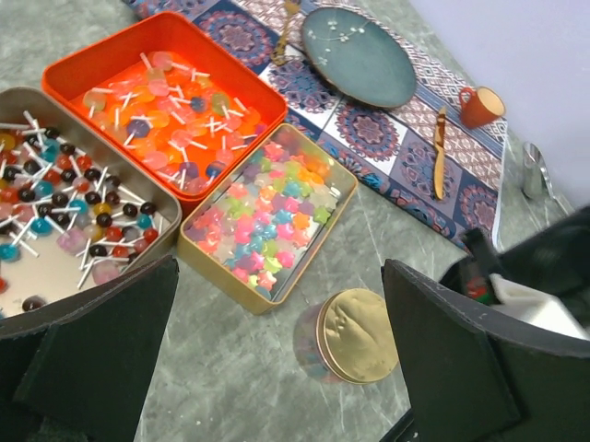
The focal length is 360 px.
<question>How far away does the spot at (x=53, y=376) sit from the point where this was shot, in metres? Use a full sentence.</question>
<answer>The distance from the camera to the spot at (x=53, y=376) is 0.075m.</answer>
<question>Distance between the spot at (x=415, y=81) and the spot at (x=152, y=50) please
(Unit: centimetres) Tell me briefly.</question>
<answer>Straight-line distance, the spot at (x=415, y=81) to the spot at (x=152, y=50): 40.9cm.</answer>
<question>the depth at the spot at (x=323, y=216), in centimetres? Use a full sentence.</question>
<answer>The camera sees the spot at (x=323, y=216) at a depth of 43.0cm.</answer>
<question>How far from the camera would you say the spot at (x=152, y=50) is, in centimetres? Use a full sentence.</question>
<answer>The spot at (x=152, y=50) appears at a camera distance of 43.4cm.</answer>
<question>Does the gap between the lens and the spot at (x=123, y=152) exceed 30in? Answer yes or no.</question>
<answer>No.</answer>
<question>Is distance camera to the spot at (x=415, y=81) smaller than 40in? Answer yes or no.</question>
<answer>Yes.</answer>
